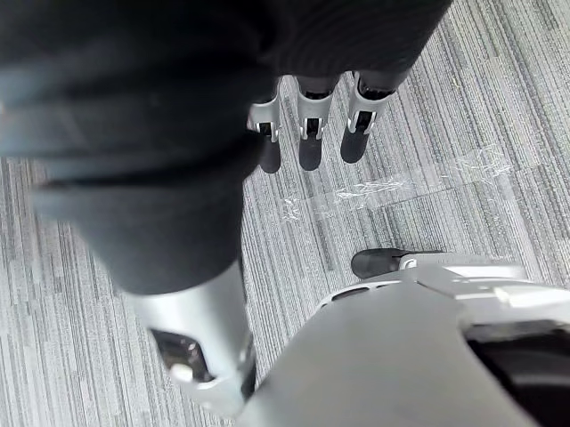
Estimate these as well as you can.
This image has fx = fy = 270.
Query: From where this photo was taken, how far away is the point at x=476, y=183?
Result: 19.6 in
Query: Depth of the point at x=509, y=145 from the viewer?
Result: 19.0 in
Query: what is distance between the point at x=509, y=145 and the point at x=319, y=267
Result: 16.5 in
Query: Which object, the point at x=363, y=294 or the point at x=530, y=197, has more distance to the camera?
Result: the point at x=530, y=197
